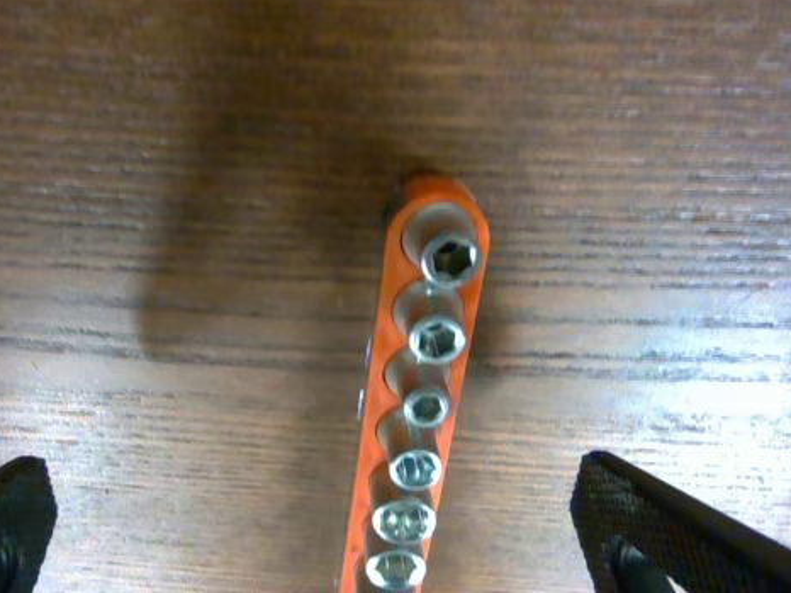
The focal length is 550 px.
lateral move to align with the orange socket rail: 2 centimetres right
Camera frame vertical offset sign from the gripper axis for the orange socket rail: Up
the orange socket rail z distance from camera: 8 centimetres
